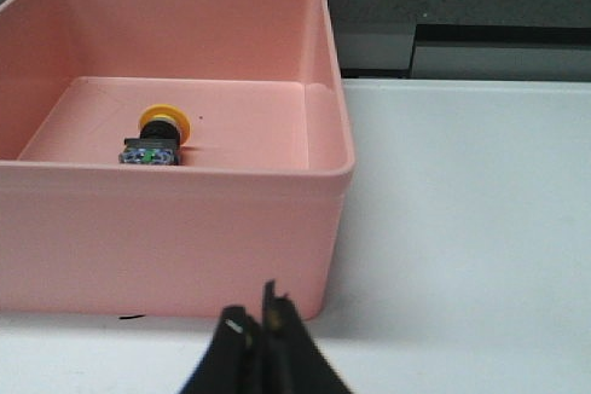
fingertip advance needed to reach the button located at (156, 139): 298 mm.
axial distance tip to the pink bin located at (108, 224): 160 mm.
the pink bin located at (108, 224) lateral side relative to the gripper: Left.
